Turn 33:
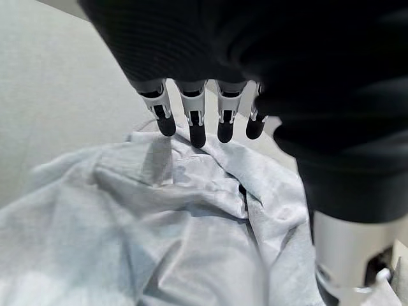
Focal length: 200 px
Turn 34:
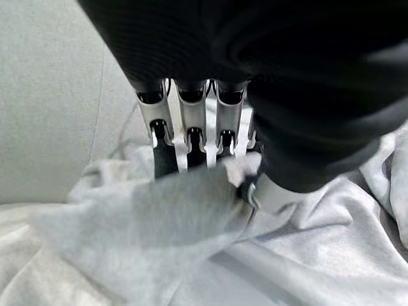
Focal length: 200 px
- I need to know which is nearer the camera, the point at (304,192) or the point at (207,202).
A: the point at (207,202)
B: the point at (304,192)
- B
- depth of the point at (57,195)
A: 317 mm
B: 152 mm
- A
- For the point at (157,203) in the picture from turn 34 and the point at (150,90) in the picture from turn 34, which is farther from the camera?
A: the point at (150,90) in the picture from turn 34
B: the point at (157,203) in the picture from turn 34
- B
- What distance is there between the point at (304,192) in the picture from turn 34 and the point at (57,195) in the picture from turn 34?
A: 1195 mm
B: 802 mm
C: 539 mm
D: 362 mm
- D
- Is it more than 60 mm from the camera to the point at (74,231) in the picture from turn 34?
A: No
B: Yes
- B
